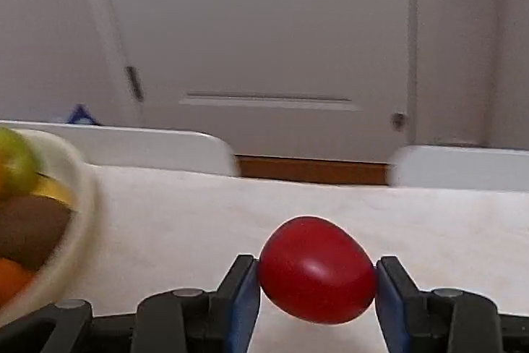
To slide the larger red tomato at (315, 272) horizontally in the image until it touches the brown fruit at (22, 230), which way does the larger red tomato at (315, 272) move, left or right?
Left
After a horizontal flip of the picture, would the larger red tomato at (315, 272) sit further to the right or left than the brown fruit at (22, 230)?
Left
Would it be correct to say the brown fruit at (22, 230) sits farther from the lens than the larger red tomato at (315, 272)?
Yes
